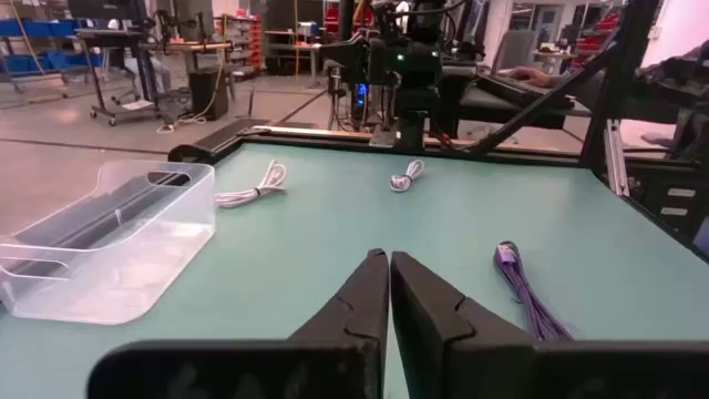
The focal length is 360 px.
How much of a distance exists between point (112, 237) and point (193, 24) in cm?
377.1

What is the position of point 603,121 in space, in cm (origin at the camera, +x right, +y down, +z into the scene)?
(42.8, -14.2, 61.8)

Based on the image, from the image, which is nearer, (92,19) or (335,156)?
(335,156)

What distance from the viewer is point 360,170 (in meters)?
0.529

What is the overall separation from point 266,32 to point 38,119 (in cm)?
249.8

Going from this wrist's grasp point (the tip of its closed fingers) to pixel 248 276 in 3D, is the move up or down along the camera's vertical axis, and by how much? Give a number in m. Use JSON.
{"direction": "down", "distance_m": 0.048}

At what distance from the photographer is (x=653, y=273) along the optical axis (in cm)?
33.4

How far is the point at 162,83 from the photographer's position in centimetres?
356.9

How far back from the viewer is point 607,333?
0.897 feet

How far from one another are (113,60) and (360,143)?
4.051 meters

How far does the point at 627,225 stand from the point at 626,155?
0.921ft

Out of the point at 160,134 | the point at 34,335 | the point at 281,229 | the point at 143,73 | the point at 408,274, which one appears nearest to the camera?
the point at 408,274

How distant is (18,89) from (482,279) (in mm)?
5475

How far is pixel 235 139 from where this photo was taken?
0.621 metres

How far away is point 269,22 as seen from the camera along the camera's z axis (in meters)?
4.342

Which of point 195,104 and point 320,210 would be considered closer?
point 320,210

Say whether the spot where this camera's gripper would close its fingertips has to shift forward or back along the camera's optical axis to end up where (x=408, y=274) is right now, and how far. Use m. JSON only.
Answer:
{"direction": "back", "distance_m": 0.023}

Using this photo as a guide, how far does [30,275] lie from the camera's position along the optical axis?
28.7 cm

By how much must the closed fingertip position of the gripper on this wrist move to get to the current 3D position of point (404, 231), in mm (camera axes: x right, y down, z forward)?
(42, 12, 284)

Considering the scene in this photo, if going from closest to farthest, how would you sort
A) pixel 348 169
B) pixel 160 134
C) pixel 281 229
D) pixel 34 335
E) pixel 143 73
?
pixel 34 335
pixel 281 229
pixel 348 169
pixel 160 134
pixel 143 73

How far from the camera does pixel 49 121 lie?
3302mm

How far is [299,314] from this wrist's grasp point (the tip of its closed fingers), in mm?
198

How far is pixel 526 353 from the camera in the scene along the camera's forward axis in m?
0.038

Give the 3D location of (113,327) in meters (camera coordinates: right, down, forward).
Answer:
(-0.187, 0.095, 0.271)

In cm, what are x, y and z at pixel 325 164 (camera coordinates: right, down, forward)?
(-4.9, -5.8, 54.5)

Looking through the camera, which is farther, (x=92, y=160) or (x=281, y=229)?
(x=92, y=160)

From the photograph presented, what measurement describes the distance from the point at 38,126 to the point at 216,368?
4261 mm
